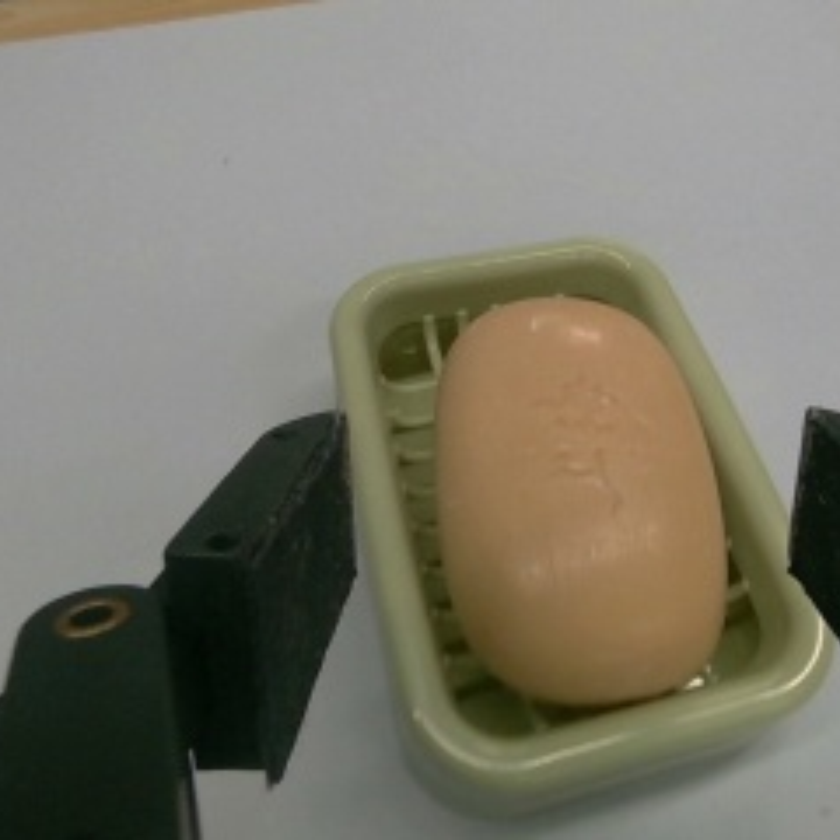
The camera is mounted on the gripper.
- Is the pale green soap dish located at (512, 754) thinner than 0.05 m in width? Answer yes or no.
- no
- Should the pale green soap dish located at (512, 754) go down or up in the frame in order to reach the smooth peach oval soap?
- up
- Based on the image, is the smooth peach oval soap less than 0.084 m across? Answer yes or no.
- yes
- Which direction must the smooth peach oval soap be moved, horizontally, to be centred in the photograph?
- left
